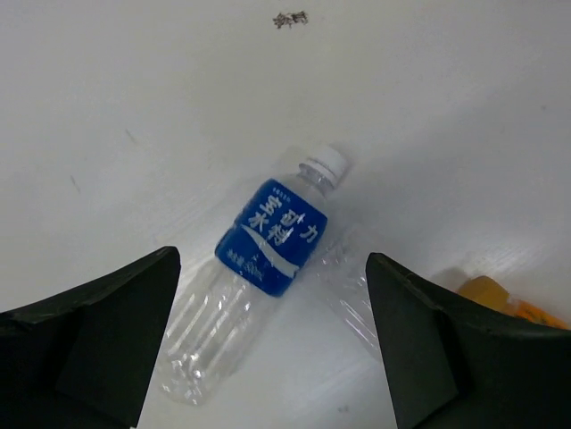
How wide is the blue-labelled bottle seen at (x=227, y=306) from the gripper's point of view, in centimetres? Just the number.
5.7

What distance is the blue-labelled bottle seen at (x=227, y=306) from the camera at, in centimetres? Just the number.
29.6

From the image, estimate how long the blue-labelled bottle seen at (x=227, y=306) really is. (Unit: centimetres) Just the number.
24.2

